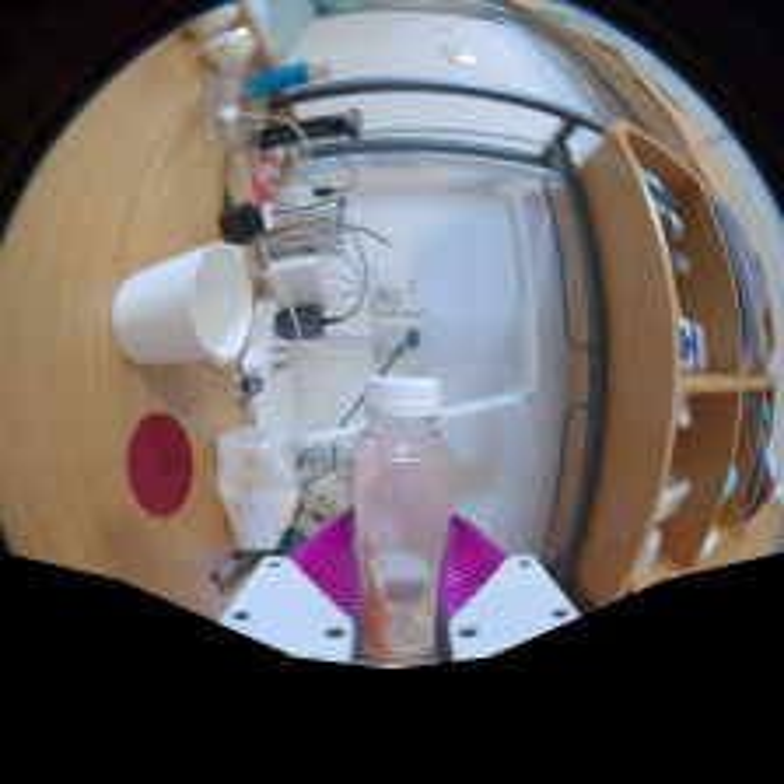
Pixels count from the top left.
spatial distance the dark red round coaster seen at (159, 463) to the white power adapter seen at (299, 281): 272 mm
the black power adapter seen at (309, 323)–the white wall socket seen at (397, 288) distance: 163 mm
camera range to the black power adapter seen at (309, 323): 380 mm
